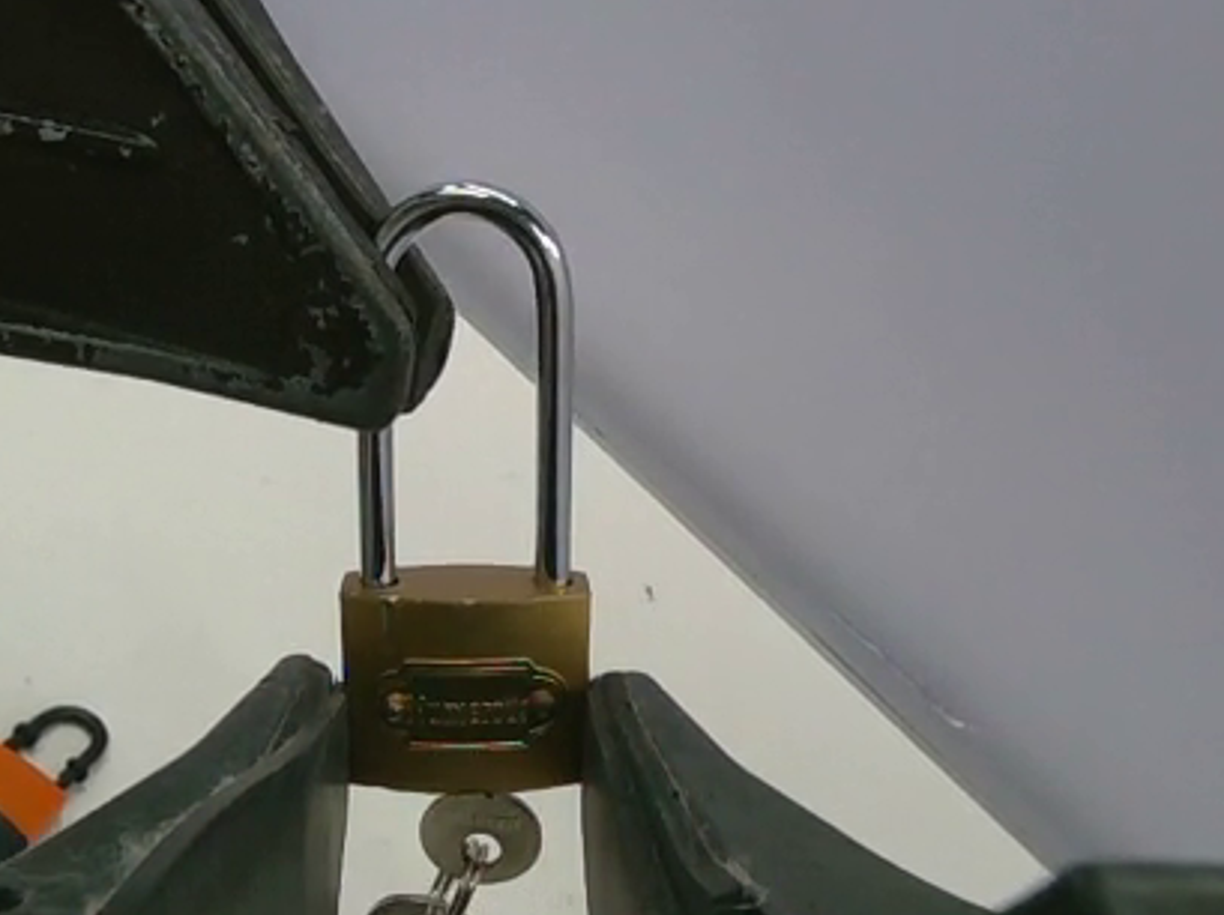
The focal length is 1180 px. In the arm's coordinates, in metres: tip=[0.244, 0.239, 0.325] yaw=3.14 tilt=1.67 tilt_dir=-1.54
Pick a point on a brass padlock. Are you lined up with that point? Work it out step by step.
Brass padlock: at (465, 653)
Going straight down, the gripper lands at: (466, 685)
Offset right in the image: about -0.003 m
Offset up in the image: about -0.002 m
Image right, in the arm's axes = (cos(yaw), sin(yaw)) = (cos(3.14), sin(3.14)) = (-1.000, 0.002)
Image up, in the arm's axes = (-sin(yaw), cos(yaw)) = (-0.002, -1.000)
Move = offset right * image right + offset up * image up = -0.003 * (-1.000, 0.002) + (-0.002) * (-0.002, -1.000) = (0.003, 0.002) m
Goal = tip + move = (0.244, 0.239) + (0.003, 0.002) = (0.247, 0.241) m
Length of the move = sqrt(0.003^2 + 0.002^2) = 0.004 m
Lined up (within 0.02 m)? 0.004 < 0.02, so yes
